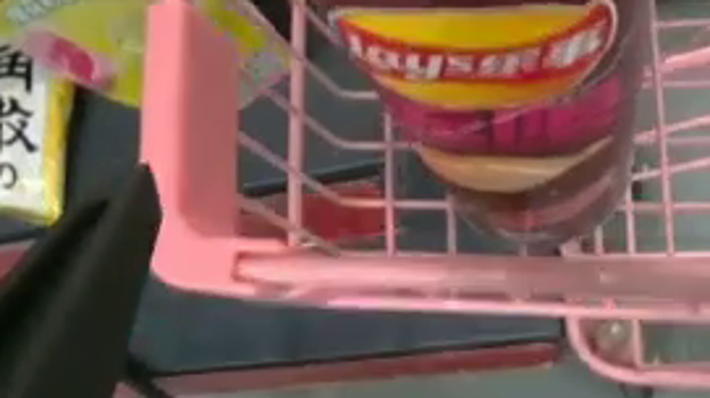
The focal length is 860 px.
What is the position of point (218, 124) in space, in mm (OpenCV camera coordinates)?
(-36, -20, 233)

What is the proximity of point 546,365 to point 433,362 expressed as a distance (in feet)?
0.385

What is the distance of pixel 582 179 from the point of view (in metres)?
0.221

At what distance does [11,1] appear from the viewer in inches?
16.44

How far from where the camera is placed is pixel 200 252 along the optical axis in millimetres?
208

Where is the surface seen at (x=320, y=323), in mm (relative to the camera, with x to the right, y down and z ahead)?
(-33, 125, 866)

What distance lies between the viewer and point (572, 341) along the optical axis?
2.450 ft

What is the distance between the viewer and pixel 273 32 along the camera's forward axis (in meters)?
0.434

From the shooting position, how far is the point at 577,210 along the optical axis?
0.815ft

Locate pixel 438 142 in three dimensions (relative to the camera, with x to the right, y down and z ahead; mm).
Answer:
(19, -13, 193)

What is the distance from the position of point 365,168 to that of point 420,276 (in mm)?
262

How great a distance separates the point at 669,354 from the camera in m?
0.747

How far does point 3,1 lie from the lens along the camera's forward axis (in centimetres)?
41.9

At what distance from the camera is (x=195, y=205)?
0.216 meters
